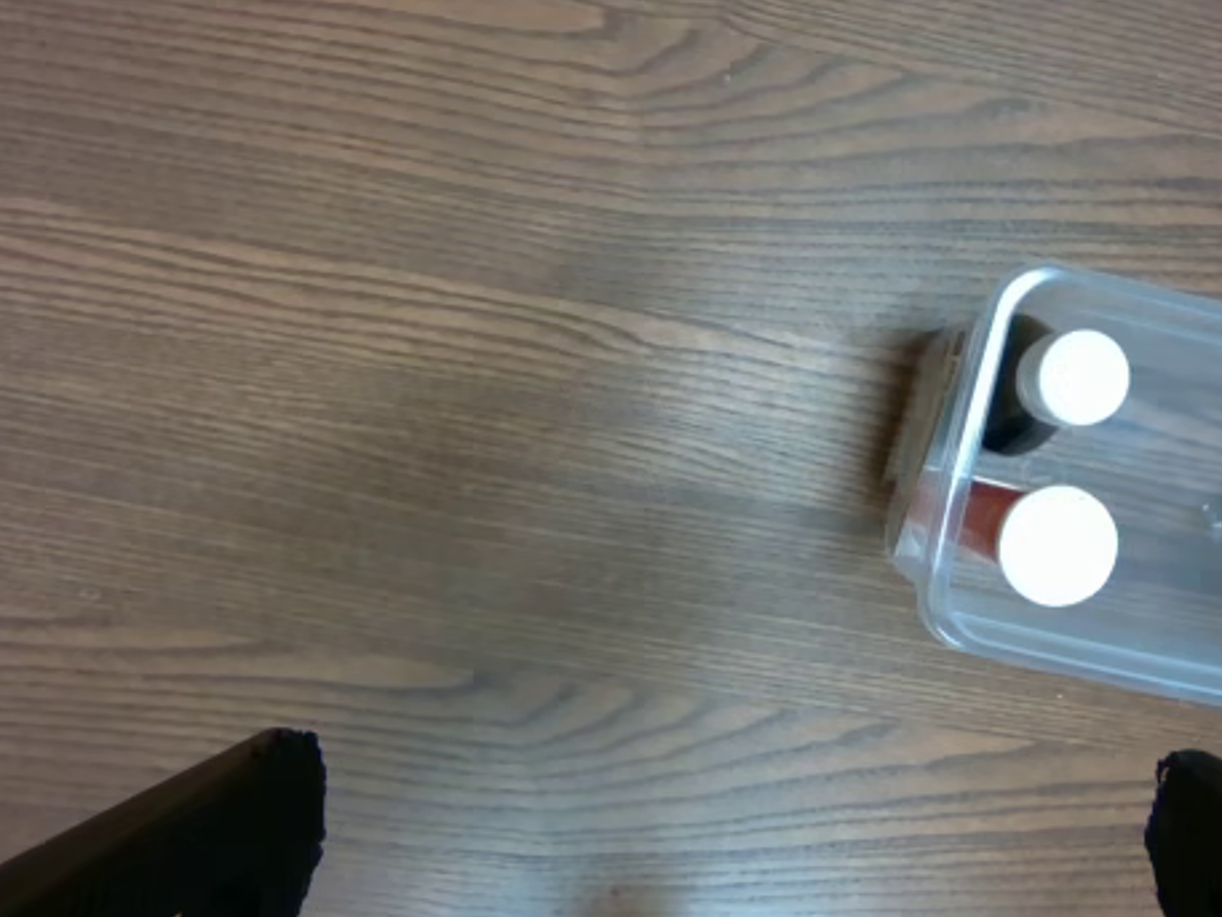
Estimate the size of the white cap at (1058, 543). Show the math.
Actual span ≈ 3.4 cm
Edges: (1058, 487), (1058, 605)
Apparent span = 605 − 487 = 118 px
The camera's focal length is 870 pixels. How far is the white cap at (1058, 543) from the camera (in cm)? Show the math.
Depth = focal length × actual span / apparent span = 870 × 3.4 / 118 = 25.1 cm
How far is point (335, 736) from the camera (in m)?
0.367
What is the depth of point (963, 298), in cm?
38.2
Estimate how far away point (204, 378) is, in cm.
35.3
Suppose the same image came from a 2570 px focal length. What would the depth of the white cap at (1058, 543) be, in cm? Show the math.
Depth = focal length × actual span / apparent span = 2570 × 3.4 / 118 = 74.1 cm
